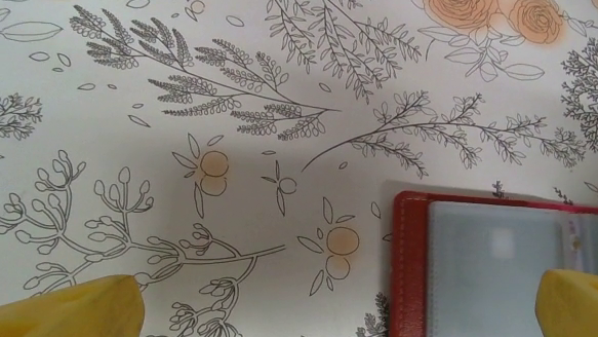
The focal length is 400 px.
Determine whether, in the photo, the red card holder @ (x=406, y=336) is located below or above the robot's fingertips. below
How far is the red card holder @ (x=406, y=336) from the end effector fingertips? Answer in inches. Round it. 3 in
